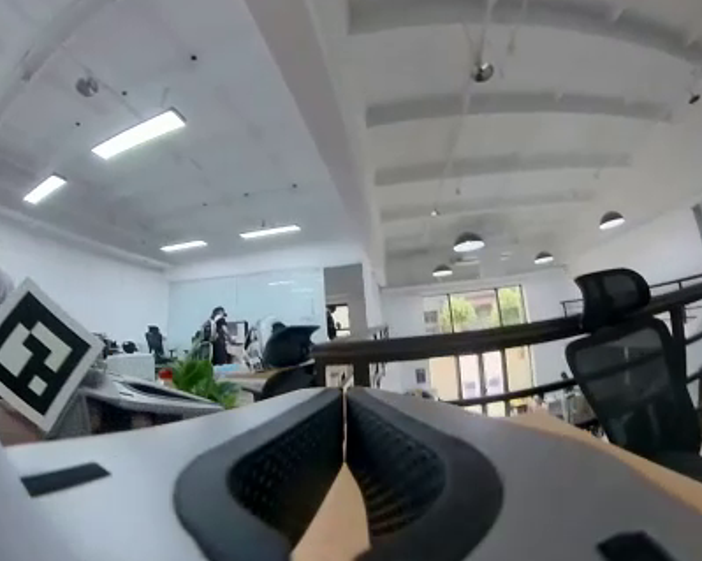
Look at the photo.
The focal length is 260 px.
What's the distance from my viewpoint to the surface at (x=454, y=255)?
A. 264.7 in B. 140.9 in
A

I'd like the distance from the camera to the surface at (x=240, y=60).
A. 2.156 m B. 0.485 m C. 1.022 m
A

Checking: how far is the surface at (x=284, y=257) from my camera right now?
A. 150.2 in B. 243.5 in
B

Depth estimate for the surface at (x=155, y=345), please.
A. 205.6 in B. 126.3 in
A

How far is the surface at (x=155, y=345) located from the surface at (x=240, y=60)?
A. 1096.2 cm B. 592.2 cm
B

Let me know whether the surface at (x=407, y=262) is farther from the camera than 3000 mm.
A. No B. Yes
B

